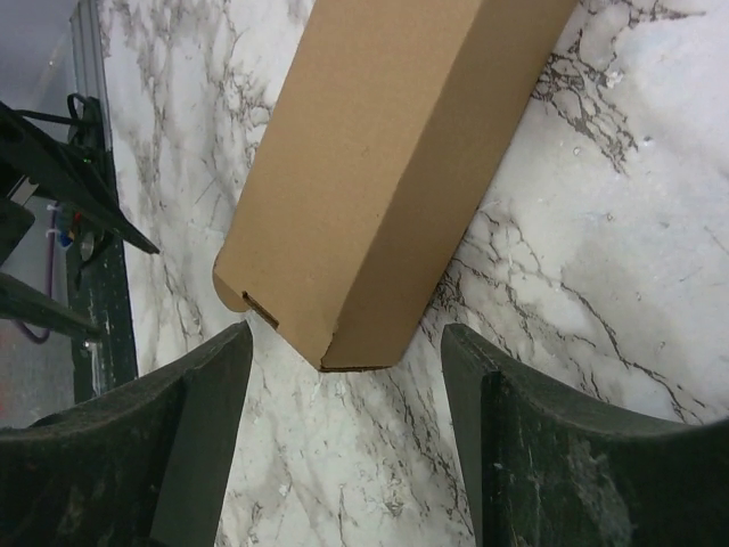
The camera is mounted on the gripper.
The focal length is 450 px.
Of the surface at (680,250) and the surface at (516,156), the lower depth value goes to the surface at (680,250).
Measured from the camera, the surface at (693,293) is 0.146 m away.
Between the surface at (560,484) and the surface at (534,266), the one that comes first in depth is the surface at (560,484).
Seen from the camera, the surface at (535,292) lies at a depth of 0.178 m.
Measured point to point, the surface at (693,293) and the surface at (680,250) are 0.015 m apart.
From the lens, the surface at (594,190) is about 0.169 m away.
